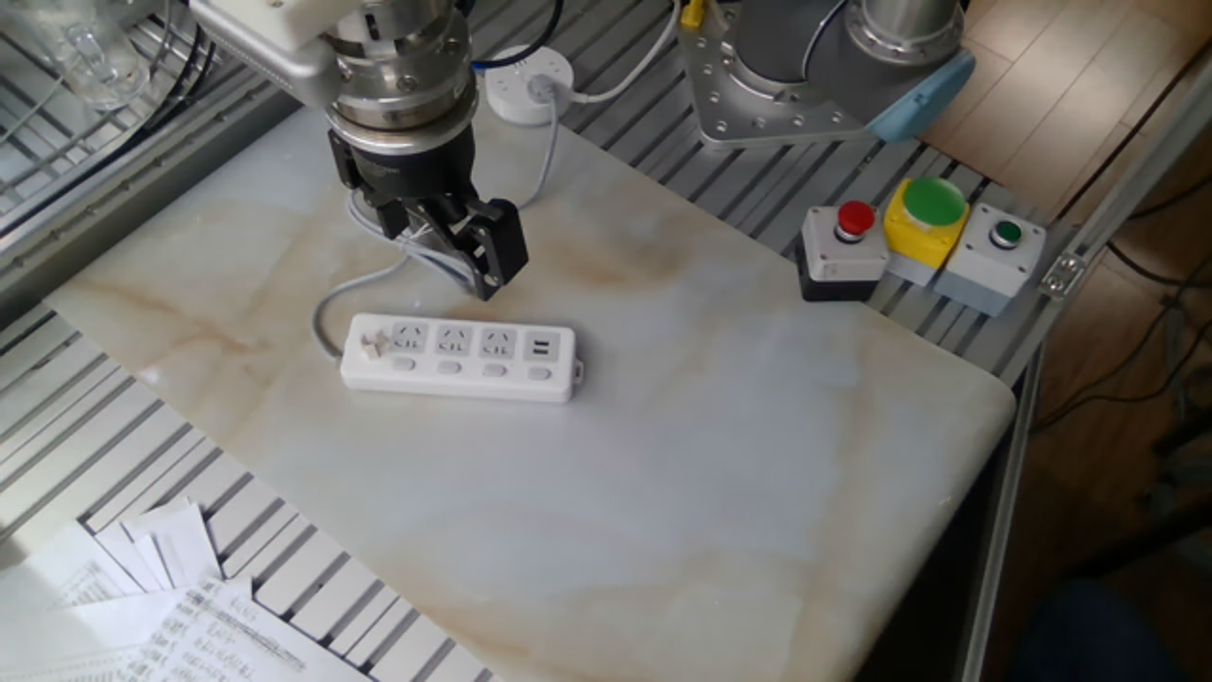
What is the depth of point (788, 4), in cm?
90.1
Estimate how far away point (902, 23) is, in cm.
79.5
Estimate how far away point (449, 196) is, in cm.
53.9
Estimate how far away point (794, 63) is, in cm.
93.7
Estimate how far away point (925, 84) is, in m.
0.84
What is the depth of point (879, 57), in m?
0.83
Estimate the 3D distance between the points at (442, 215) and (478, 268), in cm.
4.4
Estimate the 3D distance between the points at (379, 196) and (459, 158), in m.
0.09
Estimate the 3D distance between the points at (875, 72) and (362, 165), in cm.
54.6
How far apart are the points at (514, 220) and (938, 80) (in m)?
0.50
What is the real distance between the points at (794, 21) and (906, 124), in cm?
16.0
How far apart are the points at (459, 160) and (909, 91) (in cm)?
52.0
